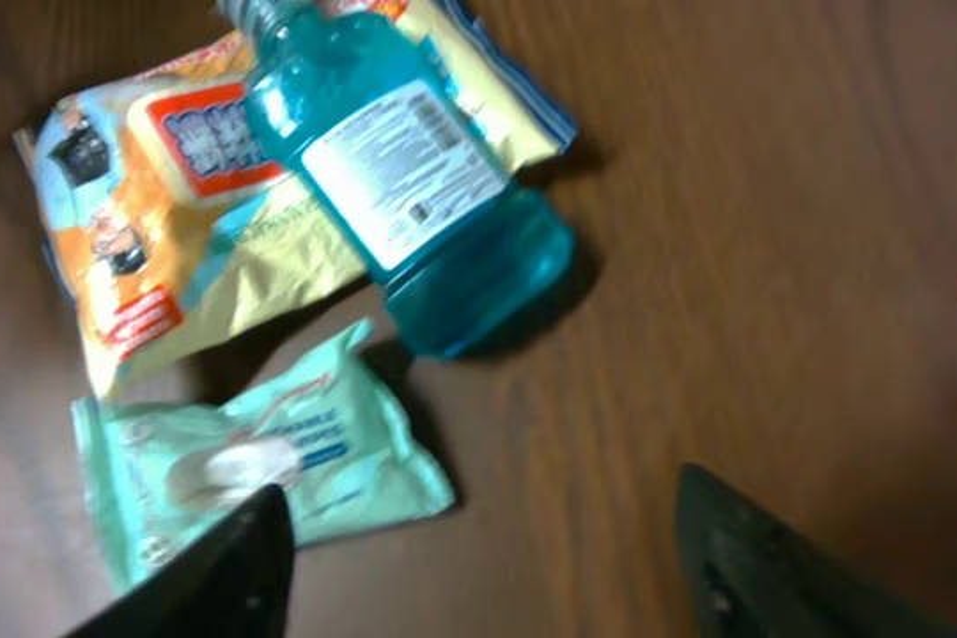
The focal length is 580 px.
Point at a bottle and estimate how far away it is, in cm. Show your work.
Location: (463, 241)
Endpoints: (318, 195), (446, 97)
Apparent size = sqrt((446 - 318)^2 + (195 - 97)^2) = 161 px
Actual size ≈ 6.3 cm
Distance = focal length * actual size / apparent size = 580 * 6.3 / 161 = 22.7 cm
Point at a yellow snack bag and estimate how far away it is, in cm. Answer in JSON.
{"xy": [199, 247], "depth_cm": 21.4}
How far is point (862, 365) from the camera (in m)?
0.232
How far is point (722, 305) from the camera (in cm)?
24.2
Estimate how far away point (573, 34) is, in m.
0.286
